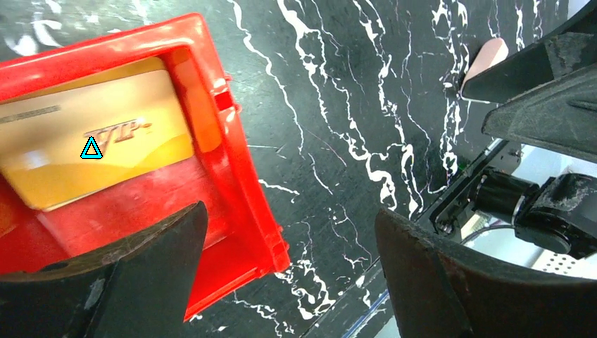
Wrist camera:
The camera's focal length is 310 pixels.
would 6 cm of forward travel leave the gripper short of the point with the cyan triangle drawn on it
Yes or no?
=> No.
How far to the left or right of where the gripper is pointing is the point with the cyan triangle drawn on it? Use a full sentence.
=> The TCP must translate sideways to align with the point with the cyan triangle drawn on it, by 10.5 cm to the left.
